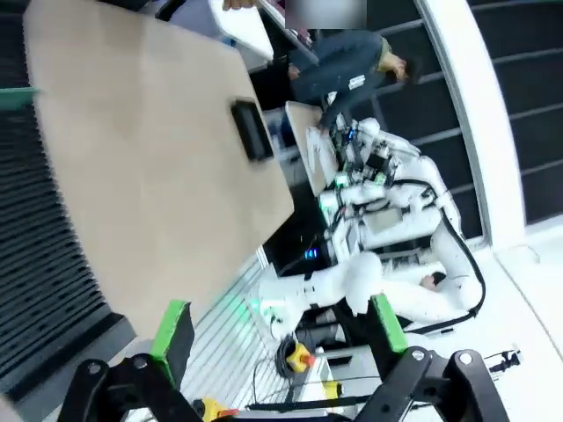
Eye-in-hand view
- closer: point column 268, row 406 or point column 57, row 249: Point column 57, row 249
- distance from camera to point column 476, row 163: 4013 millimeters
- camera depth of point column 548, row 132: 3477 millimeters
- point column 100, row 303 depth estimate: 320 millimeters
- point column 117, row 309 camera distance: 366 millimeters
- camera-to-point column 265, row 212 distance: 882 millimeters
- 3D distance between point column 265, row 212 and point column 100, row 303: 597 millimeters
